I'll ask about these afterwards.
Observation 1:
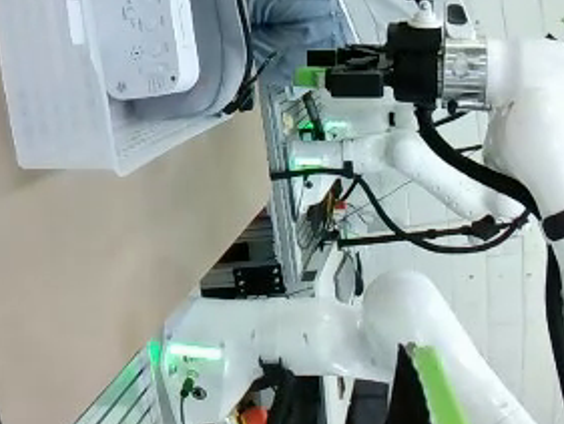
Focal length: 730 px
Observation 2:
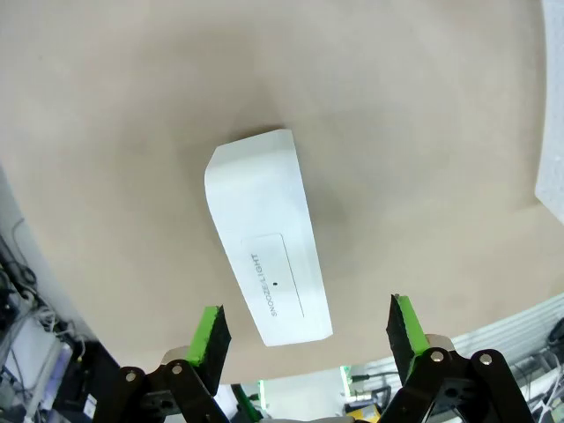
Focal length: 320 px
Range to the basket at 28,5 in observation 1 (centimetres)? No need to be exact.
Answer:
It's roughly 41 cm from the lens.
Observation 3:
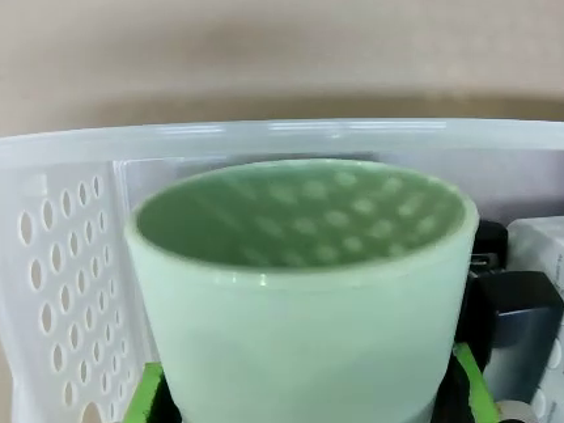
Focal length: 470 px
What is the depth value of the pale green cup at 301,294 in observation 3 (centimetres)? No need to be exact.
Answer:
About 8 cm from the camera.
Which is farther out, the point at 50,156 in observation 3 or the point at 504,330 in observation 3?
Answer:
Farther: the point at 504,330 in observation 3
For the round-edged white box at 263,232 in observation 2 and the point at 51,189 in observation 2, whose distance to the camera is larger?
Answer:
The point at 51,189 in observation 2 is the farther one.
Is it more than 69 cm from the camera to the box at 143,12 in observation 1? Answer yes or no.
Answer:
no
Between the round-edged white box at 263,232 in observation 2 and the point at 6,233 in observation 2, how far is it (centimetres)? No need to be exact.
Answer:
Somewhere around 174 cm.
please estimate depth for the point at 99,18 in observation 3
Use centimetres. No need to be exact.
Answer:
Depth: 15 cm.
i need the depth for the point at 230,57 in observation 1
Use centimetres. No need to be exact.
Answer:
Looks like 61 cm.
